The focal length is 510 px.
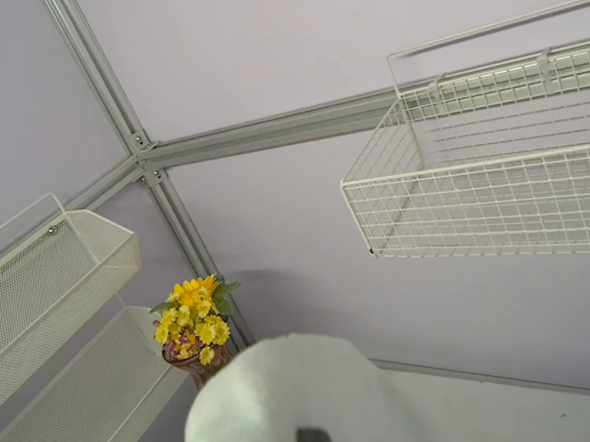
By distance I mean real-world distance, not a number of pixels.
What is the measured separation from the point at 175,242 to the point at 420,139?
0.517 meters

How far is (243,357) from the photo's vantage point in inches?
4.60

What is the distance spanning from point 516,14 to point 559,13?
34 millimetres

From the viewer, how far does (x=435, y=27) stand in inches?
19.39

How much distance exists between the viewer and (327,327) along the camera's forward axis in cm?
87.8

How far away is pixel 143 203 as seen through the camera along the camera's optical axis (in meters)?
0.877

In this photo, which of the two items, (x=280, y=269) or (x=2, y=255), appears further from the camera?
(x=280, y=269)

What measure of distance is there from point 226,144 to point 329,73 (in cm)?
21.8

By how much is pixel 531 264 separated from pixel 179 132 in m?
0.520

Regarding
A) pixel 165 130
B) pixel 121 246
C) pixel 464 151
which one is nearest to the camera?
pixel 464 151

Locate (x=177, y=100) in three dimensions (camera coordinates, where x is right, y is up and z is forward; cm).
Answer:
(-17.7, 17.1, 75.1)

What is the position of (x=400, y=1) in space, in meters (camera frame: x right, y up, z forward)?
(0.104, 0.204, 0.495)

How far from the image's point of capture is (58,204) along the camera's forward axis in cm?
73.9

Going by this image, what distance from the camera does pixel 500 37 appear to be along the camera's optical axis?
467 mm

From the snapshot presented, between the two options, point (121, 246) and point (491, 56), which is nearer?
point (491, 56)

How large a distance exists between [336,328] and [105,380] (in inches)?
14.30

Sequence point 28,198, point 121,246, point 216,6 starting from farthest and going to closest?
point 28,198, point 121,246, point 216,6

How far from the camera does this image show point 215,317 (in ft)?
2.168

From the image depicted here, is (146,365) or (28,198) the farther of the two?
(146,365)

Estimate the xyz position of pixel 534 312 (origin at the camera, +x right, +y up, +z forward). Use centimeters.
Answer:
(29.0, -10.0, 64.5)

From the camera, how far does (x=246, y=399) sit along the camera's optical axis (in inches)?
3.99

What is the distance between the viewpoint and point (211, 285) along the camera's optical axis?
0.703m

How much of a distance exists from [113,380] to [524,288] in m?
0.581
